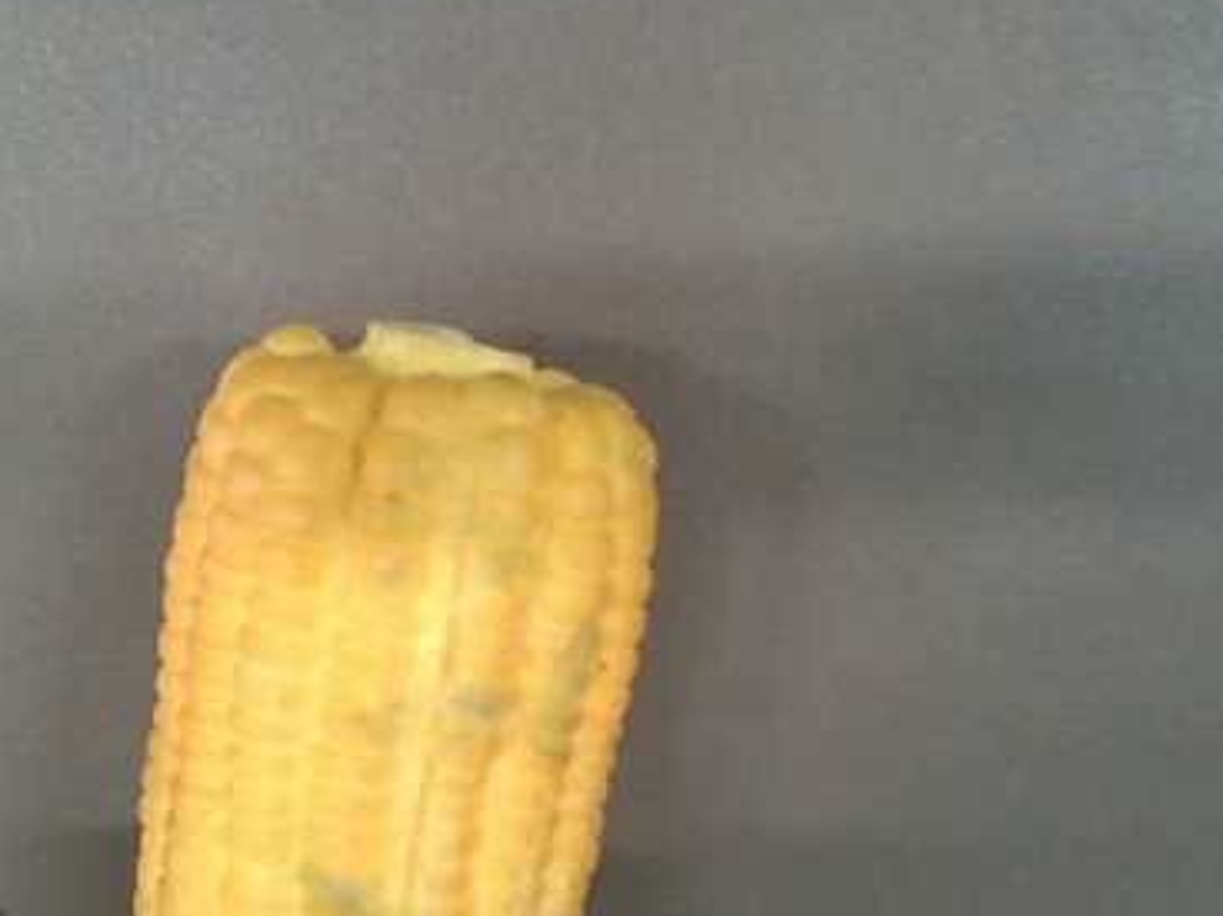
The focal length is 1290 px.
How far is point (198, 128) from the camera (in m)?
0.16
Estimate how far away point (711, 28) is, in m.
0.15
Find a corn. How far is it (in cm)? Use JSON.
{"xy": [391, 757], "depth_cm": 12.3}
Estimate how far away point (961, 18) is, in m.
0.15
